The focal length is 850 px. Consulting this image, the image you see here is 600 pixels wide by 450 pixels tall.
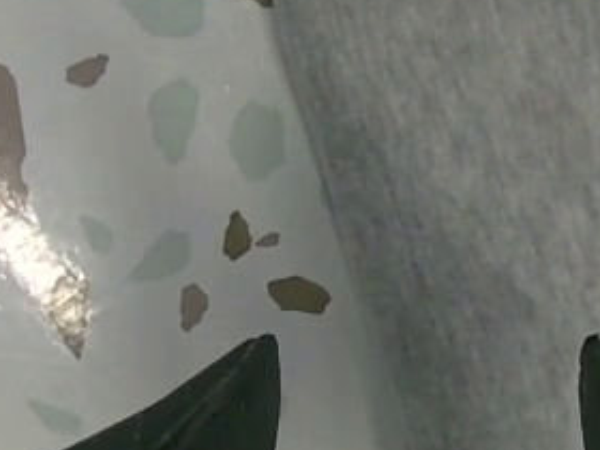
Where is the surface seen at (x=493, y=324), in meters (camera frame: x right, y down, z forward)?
(0.039, 0.020, 0.165)

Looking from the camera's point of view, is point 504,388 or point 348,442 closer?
point 504,388

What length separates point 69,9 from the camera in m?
0.170

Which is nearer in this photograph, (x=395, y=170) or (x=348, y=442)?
(x=395, y=170)

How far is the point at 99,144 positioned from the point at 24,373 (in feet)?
0.167

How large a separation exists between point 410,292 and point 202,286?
1.84 inches

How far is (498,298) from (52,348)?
0.093m

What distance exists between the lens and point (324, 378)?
0.194 meters

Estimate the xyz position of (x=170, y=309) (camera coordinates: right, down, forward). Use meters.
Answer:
(-0.027, 0.018, 0.186)

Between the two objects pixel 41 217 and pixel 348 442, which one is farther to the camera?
pixel 348 442

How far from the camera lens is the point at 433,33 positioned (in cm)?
15.6

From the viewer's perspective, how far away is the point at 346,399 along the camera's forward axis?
0.642 feet

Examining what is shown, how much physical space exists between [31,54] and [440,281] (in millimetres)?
90

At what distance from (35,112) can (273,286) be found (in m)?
0.059

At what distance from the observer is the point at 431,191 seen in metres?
0.161

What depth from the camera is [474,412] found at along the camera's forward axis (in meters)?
0.169

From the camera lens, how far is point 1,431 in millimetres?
187

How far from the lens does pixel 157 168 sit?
17.9 cm

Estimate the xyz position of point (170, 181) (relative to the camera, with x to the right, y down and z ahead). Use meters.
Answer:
(-0.026, -0.009, 0.180)

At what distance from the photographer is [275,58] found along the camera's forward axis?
0.580 ft

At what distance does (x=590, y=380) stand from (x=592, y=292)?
0.034m
